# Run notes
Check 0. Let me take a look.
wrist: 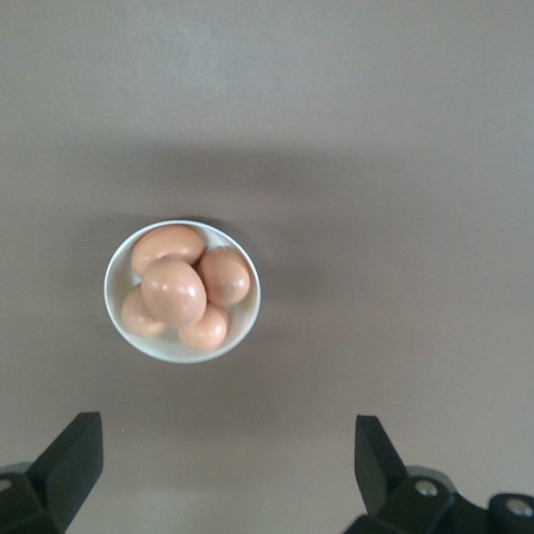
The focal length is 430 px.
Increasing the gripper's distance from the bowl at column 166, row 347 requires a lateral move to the right.
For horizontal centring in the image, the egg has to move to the right.
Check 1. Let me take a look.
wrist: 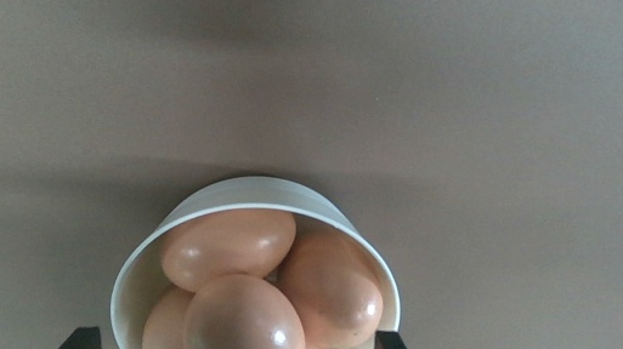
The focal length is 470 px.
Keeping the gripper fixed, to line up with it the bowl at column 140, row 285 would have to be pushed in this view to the right.
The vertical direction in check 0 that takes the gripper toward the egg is up.
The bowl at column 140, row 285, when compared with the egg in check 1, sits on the left.
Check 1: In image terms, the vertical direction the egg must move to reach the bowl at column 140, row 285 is up.
